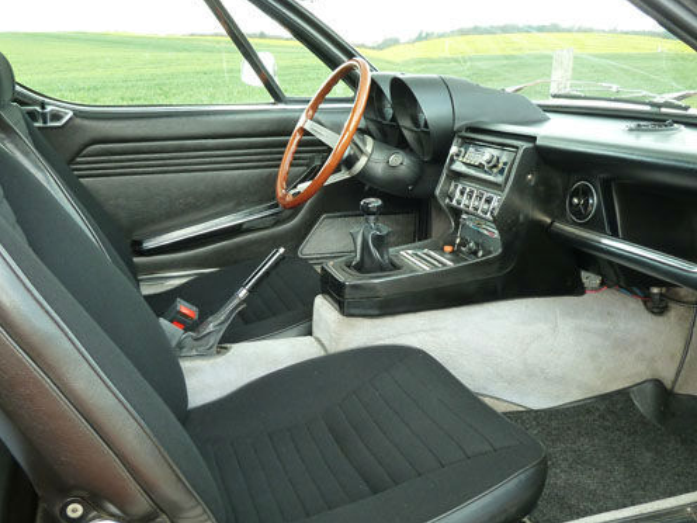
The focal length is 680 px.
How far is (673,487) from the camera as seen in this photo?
1.66 metres

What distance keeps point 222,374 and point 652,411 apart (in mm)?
1218

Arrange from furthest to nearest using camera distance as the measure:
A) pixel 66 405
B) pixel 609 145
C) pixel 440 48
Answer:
pixel 440 48
pixel 609 145
pixel 66 405

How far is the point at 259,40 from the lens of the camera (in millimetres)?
2646

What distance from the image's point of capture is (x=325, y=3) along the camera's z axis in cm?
249

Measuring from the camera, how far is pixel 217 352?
1.69 metres

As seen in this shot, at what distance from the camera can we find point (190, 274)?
2583 mm

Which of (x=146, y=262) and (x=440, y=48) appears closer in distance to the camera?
(x=146, y=262)

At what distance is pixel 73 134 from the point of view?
2.51 m

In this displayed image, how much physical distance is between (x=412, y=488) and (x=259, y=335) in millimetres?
891

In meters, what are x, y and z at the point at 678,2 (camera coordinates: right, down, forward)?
(0.38, -0.30, 0.81)

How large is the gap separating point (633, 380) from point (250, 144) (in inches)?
62.6

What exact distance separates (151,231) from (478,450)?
5.99 feet

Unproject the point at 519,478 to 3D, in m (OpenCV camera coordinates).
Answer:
(0.26, 0.34, 1.05)

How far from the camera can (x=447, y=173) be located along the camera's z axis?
2.14 metres

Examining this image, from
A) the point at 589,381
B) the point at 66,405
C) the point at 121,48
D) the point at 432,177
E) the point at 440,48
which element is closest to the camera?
the point at 66,405

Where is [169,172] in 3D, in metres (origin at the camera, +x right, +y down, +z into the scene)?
(-0.69, -0.34, 2.60)

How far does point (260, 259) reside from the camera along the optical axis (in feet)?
8.51

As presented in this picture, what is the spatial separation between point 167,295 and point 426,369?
1097 mm

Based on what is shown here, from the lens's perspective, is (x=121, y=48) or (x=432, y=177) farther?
(x=121, y=48)

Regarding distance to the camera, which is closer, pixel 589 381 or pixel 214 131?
pixel 589 381

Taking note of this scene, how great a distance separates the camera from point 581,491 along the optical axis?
1.65 meters

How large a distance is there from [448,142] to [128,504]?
165 cm
